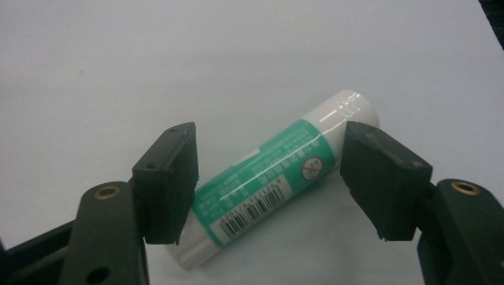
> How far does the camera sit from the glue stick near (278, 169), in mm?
Roughly 106 mm from the viewpoint.
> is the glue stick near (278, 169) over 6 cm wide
No.
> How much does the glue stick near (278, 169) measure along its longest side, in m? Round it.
I'd put the glue stick near (278, 169) at 0.09 m.
